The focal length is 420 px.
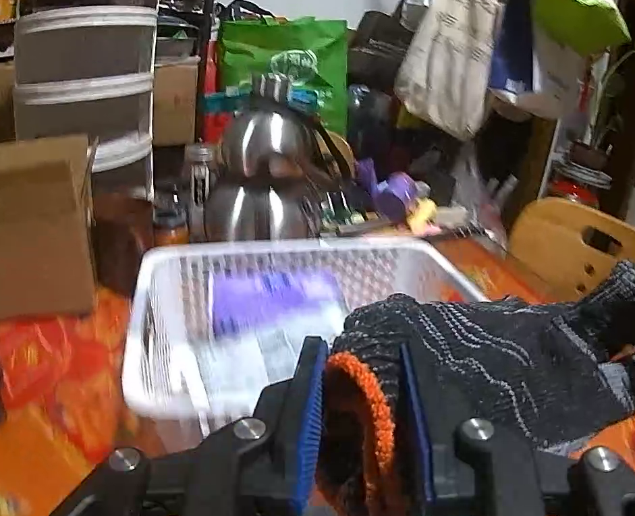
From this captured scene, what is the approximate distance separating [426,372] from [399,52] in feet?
4.466

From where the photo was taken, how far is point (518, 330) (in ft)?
0.485

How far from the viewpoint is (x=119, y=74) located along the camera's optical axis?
0.495m

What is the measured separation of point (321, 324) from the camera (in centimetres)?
33.8

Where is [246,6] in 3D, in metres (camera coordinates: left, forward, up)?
(0.252, 1.170, 0.816)

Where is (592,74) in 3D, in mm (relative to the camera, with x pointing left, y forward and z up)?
(-1578, 1860, 1072)

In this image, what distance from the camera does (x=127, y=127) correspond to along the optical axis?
1.803 ft

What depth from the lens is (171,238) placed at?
1.889ft

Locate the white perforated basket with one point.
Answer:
(157,355)

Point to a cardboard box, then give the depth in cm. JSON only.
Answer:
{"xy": [15, 226], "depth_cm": 38.3}

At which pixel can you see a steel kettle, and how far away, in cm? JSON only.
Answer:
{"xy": [265, 179], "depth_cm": 50.8}

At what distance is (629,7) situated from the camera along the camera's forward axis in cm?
172.7

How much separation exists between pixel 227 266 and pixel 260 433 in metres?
0.346

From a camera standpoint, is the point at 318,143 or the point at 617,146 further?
the point at 617,146

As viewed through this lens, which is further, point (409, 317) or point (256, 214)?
point (256, 214)

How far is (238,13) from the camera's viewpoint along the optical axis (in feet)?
3.815

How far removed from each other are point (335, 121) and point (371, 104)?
0.475ft

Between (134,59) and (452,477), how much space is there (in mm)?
619

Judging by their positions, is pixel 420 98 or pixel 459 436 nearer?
pixel 459 436

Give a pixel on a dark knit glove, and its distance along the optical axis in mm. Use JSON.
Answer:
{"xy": [508, 355], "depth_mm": 135}

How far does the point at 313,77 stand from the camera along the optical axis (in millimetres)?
1086
